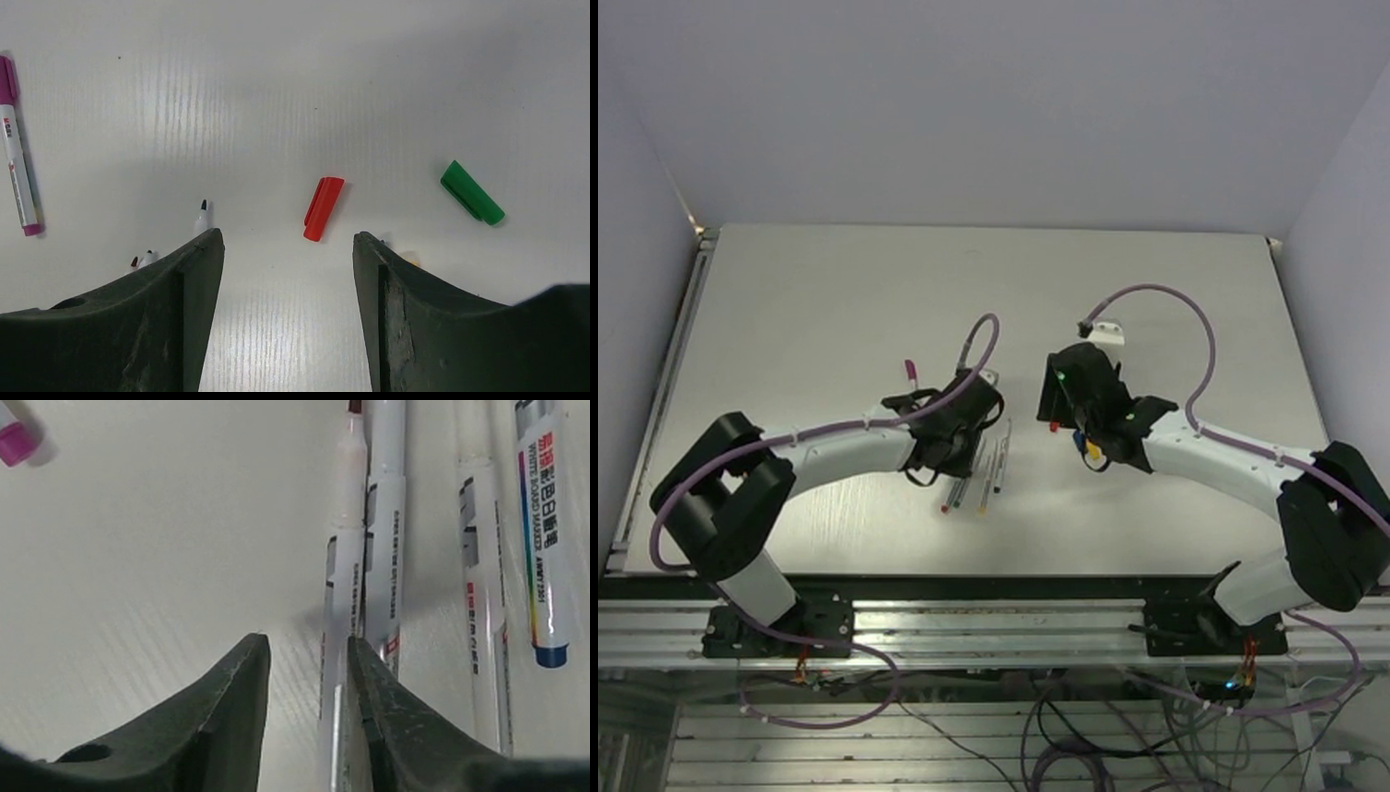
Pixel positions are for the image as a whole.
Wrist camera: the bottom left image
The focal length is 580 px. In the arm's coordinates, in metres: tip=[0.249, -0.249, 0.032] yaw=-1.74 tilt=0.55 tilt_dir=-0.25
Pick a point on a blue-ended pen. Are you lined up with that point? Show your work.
Blue-ended pen: at (534, 441)
Where the gripper would land: (332, 621)
Error right in the image: about 0.053 m
Error up in the image: about 0.051 m
Image right, in the arm's axes = (cos(yaw), sin(yaw)) = (cos(-1.74), sin(-1.74)) = (-0.168, -0.986)
Image up, in the arm's axes = (-sin(yaw), cos(yaw)) = (0.986, -0.168)
Move = error right * image right + error up * image up = 0.053 * (-0.168, -0.986) + 0.051 * (0.986, -0.168) = (0.041, -0.061) m
Goal = tip + move = (0.249, -0.249) + (0.041, -0.061) = (0.290, -0.310) m
Length of the move = sqrt(0.041^2 + (-0.061)^2) = 0.073 m
Lined up (within 0.02 m)? 0.073 >= 0.02, so no
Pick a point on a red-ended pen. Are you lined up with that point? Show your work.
Red-ended pen: at (338, 604)
Where the gripper would land: (332, 621)
Error right in the image: about 0.002 m
Error up in the image: about 0.005 m
Image right, in the arm's axes = (cos(yaw), sin(yaw)) = (cos(-1.74), sin(-1.74)) = (-0.168, -0.986)
Image up, in the arm's axes = (-sin(yaw), cos(yaw)) = (0.986, -0.168)
Move = error right * image right + error up * image up = 0.002 * (-0.168, -0.986) + 0.005 * (0.986, -0.168) = (0.005, -0.003) m
Goal = tip + move = (0.249, -0.249) + (0.005, -0.003) = (0.254, -0.252) m
Length of the move = sqrt(0.005^2 + (-0.003)^2) = 0.006 m
Lined up (within 0.02 m)? 0.006 < 0.02, so yes
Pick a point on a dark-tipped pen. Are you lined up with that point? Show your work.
Dark-tipped pen: at (384, 517)
Where the gripper would land: (332, 621)
Error right in the image: about 0.014 m
Error up in the image: about 0.030 m
Image right, in the arm's axes = (cos(yaw), sin(yaw)) = (cos(-1.74), sin(-1.74)) = (-0.168, -0.986)
Image up, in the arm's axes = (-sin(yaw), cos(yaw)) = (0.986, -0.168)
Move = error right * image right + error up * image up = 0.014 * (-0.168, -0.986) + 0.030 * (0.986, -0.168) = (0.027, -0.019) m
Goal = tip + move = (0.249, -0.249) + (0.027, -0.019) = (0.276, -0.268) m
Length of the move = sqrt(0.027^2 + (-0.019)^2) = 0.033 m
Lined up (within 0.02 m)? 0.033 >= 0.02, so no
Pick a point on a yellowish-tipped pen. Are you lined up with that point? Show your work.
Yellowish-tipped pen: at (477, 530)
Where the gripper would land: (332, 621)
Error right in the image: about 0.039 m
Error up in the image: about 0.027 m
Image right, in the arm's axes = (cos(yaw), sin(yaw)) = (cos(-1.74), sin(-1.74)) = (-0.168, -0.986)
Image up, in the arm's axes = (-sin(yaw), cos(yaw)) = (0.986, -0.168)
Move = error right * image right + error up * image up = 0.039 * (-0.168, -0.986) + 0.027 * (0.986, -0.168) = (0.020, -0.043) m
Goal = tip + move = (0.249, -0.249) + (0.020, -0.043) = (0.269, -0.292) m
Length of the move = sqrt(0.020^2 + (-0.043)^2) = 0.047 m
Lined up (within 0.02 m)? 0.047 >= 0.02, so no
